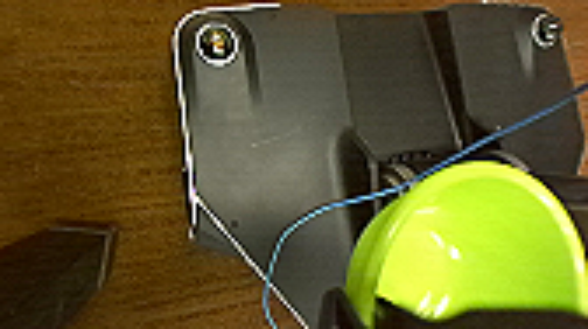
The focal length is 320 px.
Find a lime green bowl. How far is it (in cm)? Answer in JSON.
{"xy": [470, 246], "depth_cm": 14.9}
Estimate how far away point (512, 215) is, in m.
0.135
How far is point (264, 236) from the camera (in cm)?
39.8
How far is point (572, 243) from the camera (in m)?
0.127
